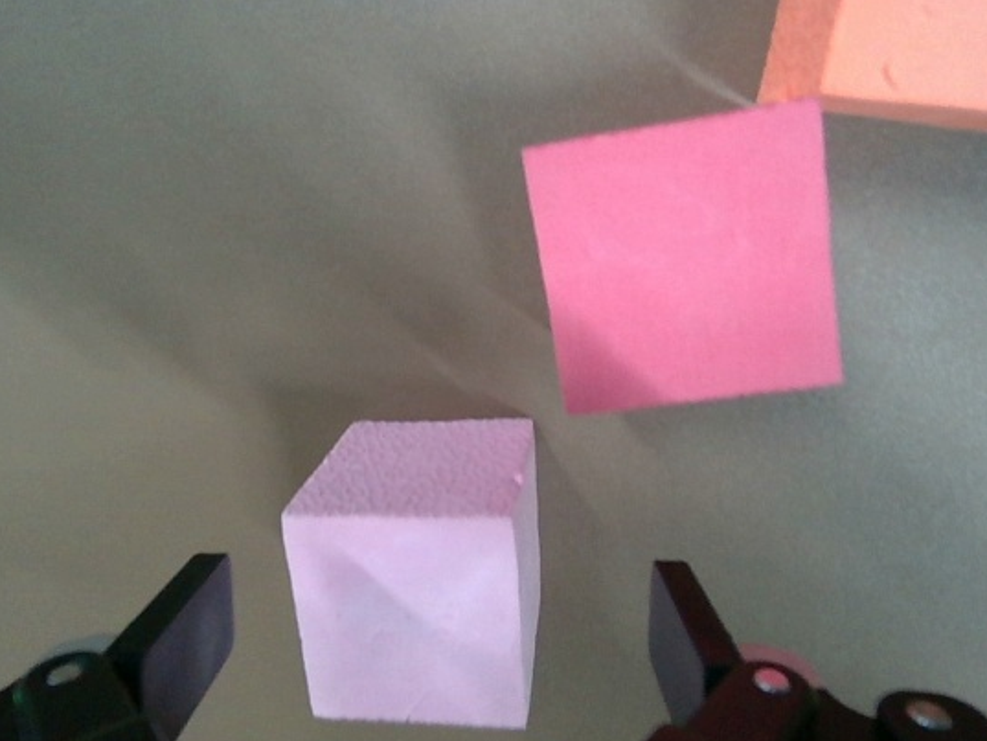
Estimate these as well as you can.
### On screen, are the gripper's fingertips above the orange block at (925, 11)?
No.

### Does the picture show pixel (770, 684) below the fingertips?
Yes.

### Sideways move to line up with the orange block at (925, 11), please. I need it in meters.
I'd say 0.091 meters to the right.

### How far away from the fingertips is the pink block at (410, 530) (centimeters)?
approx 1.8 centimeters

